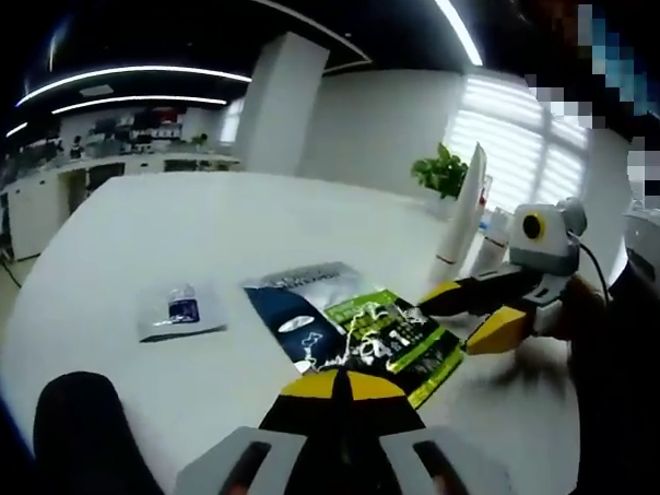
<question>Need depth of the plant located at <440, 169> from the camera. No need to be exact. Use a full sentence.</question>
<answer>Measured from the camera, the plant located at <440, 169> is 103 cm away.</answer>
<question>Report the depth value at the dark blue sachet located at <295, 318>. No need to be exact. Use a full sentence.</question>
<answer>The camera is separated from the dark blue sachet located at <295, 318> by 16 cm.</answer>
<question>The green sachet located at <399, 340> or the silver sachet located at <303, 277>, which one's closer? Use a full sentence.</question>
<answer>For the silver sachet located at <303, 277> versus the green sachet located at <399, 340>, closer to the camera is the green sachet.</answer>
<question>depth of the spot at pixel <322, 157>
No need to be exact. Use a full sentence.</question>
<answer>Measured from the camera, the spot at pixel <322, 157> is 360 cm away.</answer>
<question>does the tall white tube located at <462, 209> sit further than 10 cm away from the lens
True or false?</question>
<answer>true</answer>
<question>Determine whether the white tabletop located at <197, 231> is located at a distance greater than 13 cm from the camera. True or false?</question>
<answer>true</answer>
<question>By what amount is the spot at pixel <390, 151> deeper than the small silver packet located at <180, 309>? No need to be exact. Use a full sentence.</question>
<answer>From the viewpoint, the spot at pixel <390, 151> is farther than the small silver packet located at <180, 309> by approximately 268 cm.</answer>
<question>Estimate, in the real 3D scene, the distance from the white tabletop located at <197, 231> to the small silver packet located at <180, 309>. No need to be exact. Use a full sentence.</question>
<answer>From the white tabletop located at <197, 231> to the small silver packet located at <180, 309> it is 16 cm.</answer>
